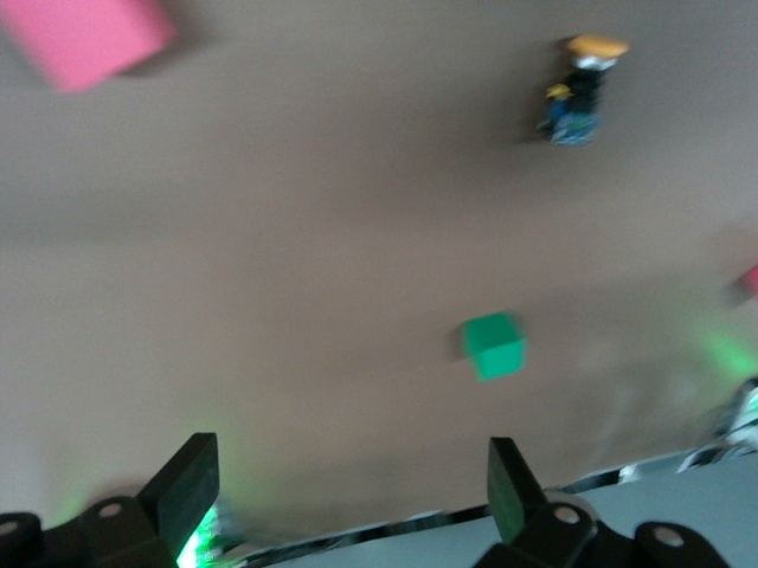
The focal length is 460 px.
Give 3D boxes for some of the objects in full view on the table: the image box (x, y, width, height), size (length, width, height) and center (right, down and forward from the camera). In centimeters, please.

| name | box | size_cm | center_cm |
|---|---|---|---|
| small toy figurine | [540, 36, 89, 110] | [8.1, 4.1, 3.1] | [16.0, -15.8, 37.2] |

